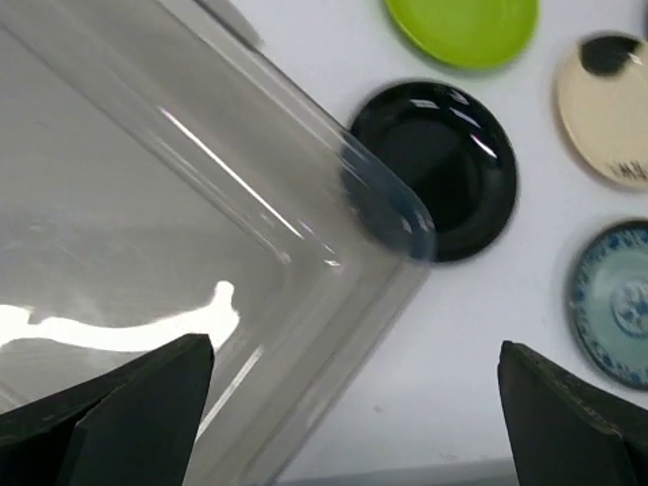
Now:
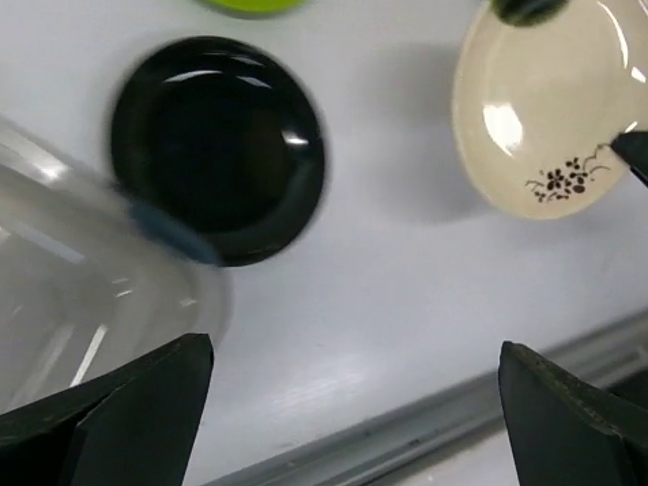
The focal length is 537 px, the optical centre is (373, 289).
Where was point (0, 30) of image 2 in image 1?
[284, 63]
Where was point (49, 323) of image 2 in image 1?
[268, 282]
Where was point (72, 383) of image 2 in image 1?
[275, 339]
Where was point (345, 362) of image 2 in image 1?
hidden
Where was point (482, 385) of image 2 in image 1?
out of view
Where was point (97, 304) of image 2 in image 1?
[308, 275]
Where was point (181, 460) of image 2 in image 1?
on the gripper
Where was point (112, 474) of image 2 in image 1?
on the gripper
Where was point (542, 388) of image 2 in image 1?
on the gripper
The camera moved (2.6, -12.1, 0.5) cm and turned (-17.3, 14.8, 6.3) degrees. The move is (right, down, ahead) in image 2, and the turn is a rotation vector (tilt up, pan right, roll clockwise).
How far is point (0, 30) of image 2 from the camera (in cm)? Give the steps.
Match in image 1: (284, 63)
Lens distortion: small
Without the rotation = (284, 63) rotated by (17.3, -14.8, -6.3) degrees = (49, -177)
Parallax in y = -177 − 30 = -207 px
Pixels from centre = -177 − 289 = -466 px
Depth = (focal length × move down − pixels from centre × move ahead) / parallax = (537 × (-12.1) − (-466) × 0.5) / (-207) = (-6497.7 − (-233)) / (-207) = -6264.7 / (-207) = 30.3 cm
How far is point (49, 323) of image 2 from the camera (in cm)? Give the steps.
Match in image 1: (268, 282)
Lens distortion: small
Without the rotation = (268, 282) rotated by (17.3, -14.8, -6.3) degrees = (92, 127)
Parallax in y = 127 − 323 = -196 px
Pixels from centre = 127 − 289 = -162 px
Depth = (focal length × move down − pixels from centre × move ahead) / parallax = (537 × (-12.1) − (-162) × 0.5) / (-196) = (-6497.7 − (-81)) / (-196) = -6416.7 / (-196) = 32.7 cm
